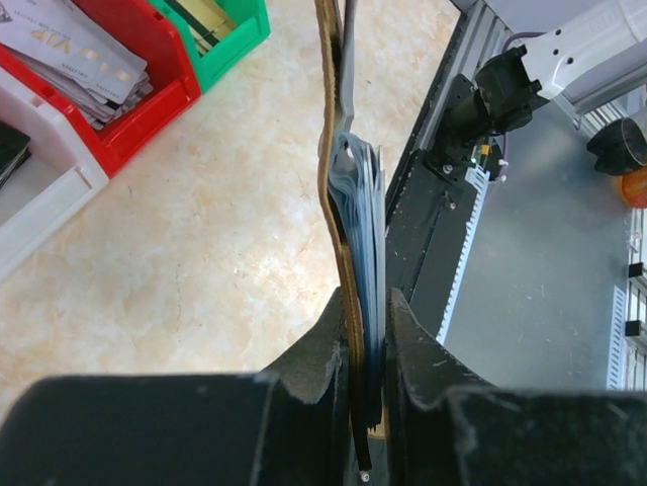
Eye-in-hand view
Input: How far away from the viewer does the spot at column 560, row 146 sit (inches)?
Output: 30.3
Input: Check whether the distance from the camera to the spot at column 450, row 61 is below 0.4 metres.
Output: No.
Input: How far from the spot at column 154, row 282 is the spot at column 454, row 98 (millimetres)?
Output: 493
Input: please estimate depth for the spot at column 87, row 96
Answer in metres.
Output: 0.386
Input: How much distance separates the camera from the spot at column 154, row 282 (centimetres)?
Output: 39.3
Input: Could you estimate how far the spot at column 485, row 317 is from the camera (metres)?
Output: 0.565
